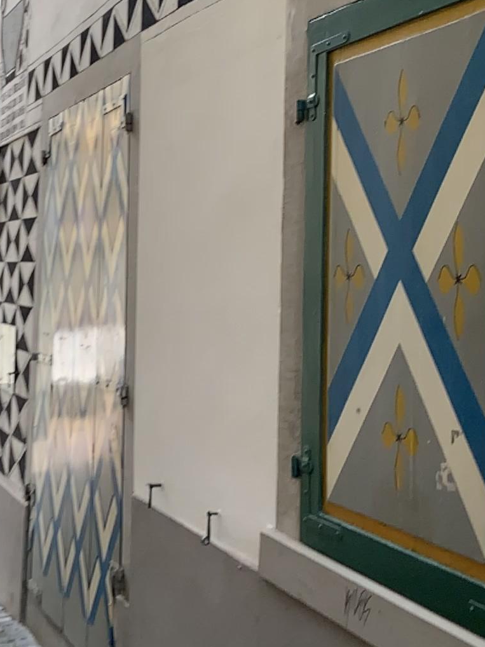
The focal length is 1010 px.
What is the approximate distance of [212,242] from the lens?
11.9 ft

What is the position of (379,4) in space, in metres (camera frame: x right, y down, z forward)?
(0.36, -0.85, 2.66)

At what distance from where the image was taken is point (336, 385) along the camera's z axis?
9.43ft

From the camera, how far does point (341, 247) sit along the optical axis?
286 centimetres

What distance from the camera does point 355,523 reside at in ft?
9.12

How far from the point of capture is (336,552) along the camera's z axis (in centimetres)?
286

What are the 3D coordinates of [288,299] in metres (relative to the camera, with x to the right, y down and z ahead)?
(0.14, -0.07, 3.11)

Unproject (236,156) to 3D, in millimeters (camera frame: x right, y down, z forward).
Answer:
(-19, -571, 3451)

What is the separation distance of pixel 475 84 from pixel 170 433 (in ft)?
6.84

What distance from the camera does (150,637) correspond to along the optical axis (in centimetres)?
412

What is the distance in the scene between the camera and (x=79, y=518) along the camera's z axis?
4.90 meters

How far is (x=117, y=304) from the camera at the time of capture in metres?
4.55

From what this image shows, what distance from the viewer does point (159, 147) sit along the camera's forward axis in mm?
4071
